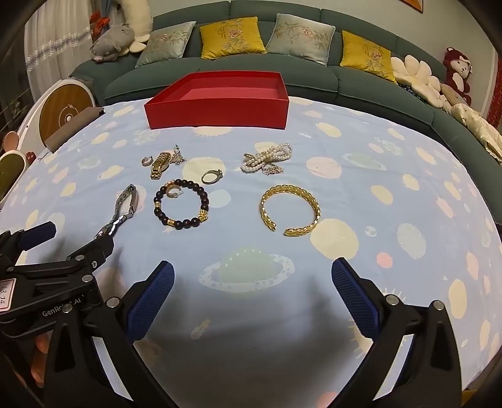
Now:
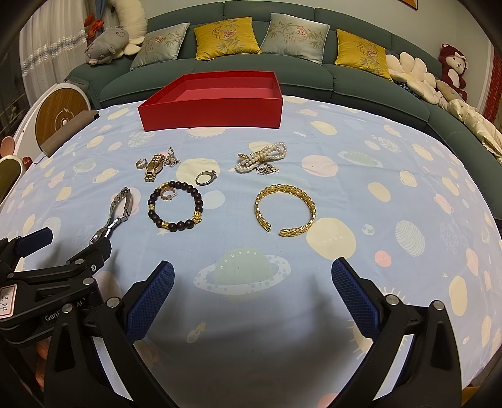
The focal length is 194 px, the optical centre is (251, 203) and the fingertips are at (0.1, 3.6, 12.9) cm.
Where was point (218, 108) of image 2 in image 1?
[225, 107]
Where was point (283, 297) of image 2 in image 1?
[285, 295]
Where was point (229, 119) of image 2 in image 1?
[234, 119]
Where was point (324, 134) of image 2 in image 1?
[329, 136]
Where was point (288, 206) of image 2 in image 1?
[293, 206]
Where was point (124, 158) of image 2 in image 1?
[129, 155]
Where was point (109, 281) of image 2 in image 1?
[113, 278]
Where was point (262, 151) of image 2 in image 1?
[268, 152]
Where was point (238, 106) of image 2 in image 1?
[245, 104]
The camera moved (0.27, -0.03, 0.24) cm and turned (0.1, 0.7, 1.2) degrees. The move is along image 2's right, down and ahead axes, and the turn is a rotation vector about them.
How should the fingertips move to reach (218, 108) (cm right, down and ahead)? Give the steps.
Same point in image 1: (225, 107)
Lens distortion: too large to triangulate
Depth ≈ 26.1 cm
Right of the camera ≈ -4.9 cm
Down from the camera ≈ -14.1 cm
Offset = (right, down, depth) - fingertips = (-4.9, -14.1, 26.1) - (0.1, 3.6, 12.9) = (-5.0, -17.7, 13.2) cm
Would closing now pinch that exact spot? no
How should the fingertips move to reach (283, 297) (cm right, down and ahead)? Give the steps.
Same point in image 1: (285, 295)
Lens distortion: small
Corrected for the turn = (285, 295) rotated by (-0.1, -0.7, -1.2) degrees = (285, 295)
Parallax in x = 285 - 283 = 2 px, too small to triangulate
Depth ≈ 12.8 cm
Right of the camera ≈ 2.3 cm
Down from the camera ≈ 6.8 cm
Offset = (right, down, depth) - fingertips = (2.3, 6.8, 12.8) - (0.1, 3.6, 12.9) = (2.2, 3.2, -0.1) cm
Would closing now pinch that exact spot? no
